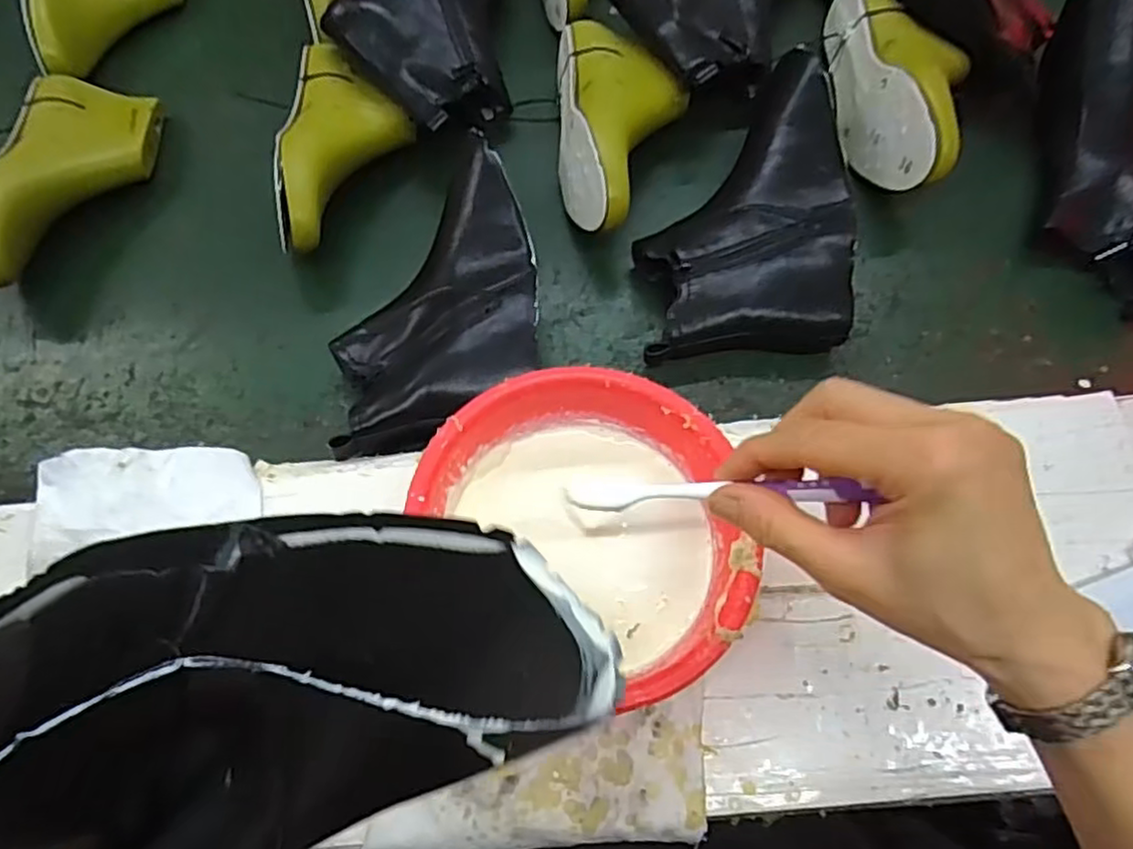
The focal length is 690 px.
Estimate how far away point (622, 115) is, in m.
0.537
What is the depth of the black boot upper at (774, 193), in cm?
54.6
